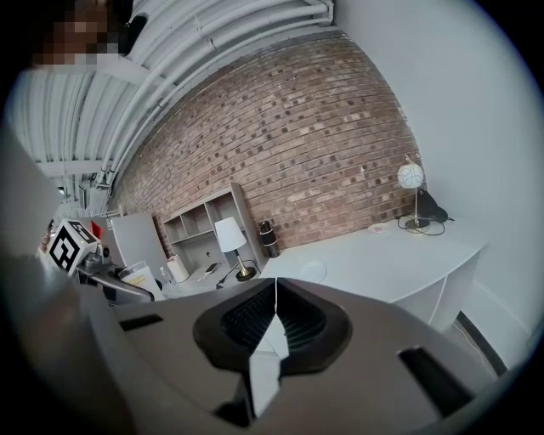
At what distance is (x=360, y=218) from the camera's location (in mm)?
789

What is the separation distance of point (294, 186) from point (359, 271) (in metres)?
0.62

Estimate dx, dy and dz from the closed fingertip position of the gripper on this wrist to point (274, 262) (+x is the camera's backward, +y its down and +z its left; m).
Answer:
(-0.679, 0.243, -0.001)

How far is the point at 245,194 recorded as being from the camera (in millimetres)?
941

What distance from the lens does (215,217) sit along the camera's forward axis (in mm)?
937

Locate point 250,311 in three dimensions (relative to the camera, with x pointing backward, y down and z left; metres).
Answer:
(-0.071, 0.061, 0.016)

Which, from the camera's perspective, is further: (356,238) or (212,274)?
(212,274)

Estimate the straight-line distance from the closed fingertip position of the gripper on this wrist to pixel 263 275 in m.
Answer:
0.63

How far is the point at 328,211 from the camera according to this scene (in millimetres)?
831

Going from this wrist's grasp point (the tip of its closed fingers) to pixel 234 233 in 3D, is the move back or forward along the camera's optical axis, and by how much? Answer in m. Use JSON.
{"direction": "forward", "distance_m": 0.593}

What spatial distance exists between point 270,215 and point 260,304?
847 mm

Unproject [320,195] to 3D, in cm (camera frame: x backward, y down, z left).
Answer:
(-82.3, -13.5, -29.8)

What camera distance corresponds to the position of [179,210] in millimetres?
1135

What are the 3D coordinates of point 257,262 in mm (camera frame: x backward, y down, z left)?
(-915, 340, 138)

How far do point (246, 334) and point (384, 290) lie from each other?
48.2 centimetres

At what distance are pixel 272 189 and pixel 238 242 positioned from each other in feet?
1.41

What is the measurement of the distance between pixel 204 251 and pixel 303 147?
3.974 feet

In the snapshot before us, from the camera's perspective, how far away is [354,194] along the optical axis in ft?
2.53

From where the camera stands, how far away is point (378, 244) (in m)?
0.56

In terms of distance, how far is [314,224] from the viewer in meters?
0.87

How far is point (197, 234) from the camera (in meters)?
0.80

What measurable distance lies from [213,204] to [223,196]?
0.10 metres

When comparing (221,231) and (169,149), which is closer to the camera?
(221,231)

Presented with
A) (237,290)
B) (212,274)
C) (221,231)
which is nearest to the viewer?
(237,290)

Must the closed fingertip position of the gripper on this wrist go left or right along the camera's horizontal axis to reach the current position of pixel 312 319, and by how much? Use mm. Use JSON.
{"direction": "right", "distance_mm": 28}

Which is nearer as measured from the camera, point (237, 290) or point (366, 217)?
point (237, 290)

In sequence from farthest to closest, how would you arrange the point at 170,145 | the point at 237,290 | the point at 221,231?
the point at 170,145 → the point at 221,231 → the point at 237,290
